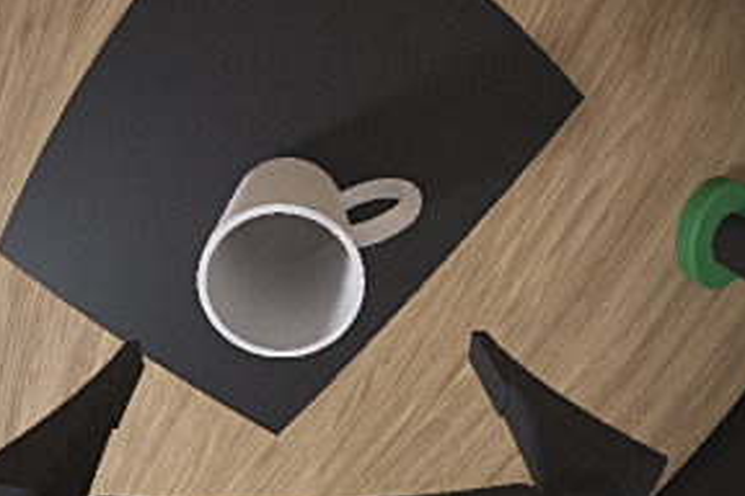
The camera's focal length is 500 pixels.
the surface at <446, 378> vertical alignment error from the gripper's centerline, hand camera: 0.122 m down.
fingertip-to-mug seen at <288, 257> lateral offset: 0.009 m to the left.
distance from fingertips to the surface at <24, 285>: 0.255 m.
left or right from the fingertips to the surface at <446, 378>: Right.
